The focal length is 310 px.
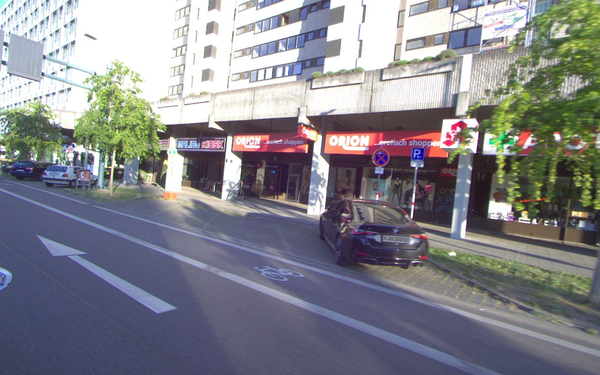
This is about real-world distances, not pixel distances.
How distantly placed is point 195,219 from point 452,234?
10404 millimetres

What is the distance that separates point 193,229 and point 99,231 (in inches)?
105

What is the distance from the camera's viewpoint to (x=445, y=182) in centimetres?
1789

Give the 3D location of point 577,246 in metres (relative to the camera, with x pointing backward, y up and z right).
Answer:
(-13.68, -2.16, 12.23)

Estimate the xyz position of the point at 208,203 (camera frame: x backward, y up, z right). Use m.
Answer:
(-18.03, -0.44, -5.45)

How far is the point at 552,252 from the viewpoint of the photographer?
36.9ft

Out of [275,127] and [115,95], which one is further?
[275,127]

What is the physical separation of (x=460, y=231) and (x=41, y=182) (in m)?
29.0

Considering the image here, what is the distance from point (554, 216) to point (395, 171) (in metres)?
9.20

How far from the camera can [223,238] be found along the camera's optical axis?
899 centimetres

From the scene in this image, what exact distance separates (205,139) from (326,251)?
17.0 m

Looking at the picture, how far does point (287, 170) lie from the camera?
84.7ft

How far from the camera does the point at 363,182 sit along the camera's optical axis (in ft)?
69.5

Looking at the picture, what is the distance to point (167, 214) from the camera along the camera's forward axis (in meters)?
13.0

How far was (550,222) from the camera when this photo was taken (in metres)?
15.3

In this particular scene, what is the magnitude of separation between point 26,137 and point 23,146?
0.77m

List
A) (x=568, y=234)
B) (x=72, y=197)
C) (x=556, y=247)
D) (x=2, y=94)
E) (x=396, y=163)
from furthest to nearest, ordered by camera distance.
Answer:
1. (x=2, y=94)
2. (x=396, y=163)
3. (x=72, y=197)
4. (x=568, y=234)
5. (x=556, y=247)

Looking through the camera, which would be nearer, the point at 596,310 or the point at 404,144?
the point at 596,310

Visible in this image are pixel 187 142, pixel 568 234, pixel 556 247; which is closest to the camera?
pixel 556 247

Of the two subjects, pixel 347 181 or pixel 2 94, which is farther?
pixel 2 94

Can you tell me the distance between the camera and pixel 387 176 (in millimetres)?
24951

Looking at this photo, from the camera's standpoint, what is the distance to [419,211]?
1873 centimetres

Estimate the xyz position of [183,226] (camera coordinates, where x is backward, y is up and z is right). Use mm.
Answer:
(-10273, -987, -3937)
